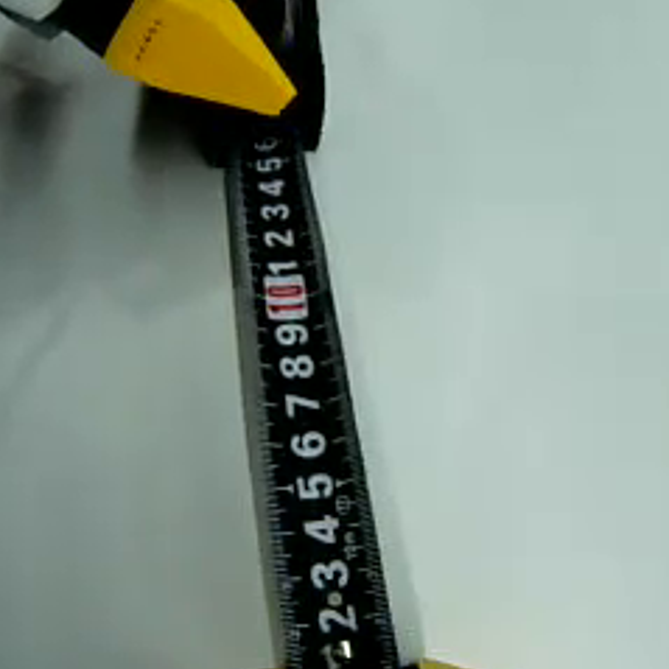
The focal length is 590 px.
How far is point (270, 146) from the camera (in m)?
0.18
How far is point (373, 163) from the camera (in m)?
0.19
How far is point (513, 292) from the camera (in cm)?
16.6
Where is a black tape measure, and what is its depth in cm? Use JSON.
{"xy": [320, 536], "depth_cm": 11.9}
